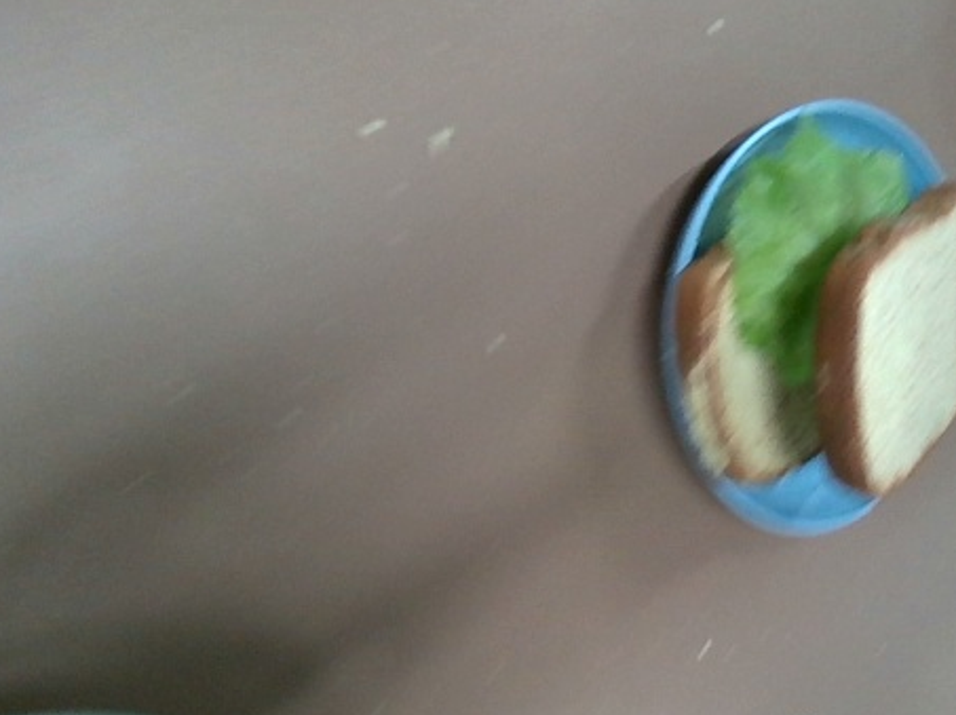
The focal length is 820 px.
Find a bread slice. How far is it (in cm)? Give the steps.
Position in the image: (893, 294)
Endpoints: (891, 222), (891, 488)
Size in pixels = 488 - 222 = 266 px
Real size: about 11.0 cm
Distance = focal length * real size / size in pixels = 820 * 11.0 / 266 = 33.9 cm
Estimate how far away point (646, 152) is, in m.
0.350
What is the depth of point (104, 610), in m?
0.259
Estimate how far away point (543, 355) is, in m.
0.335
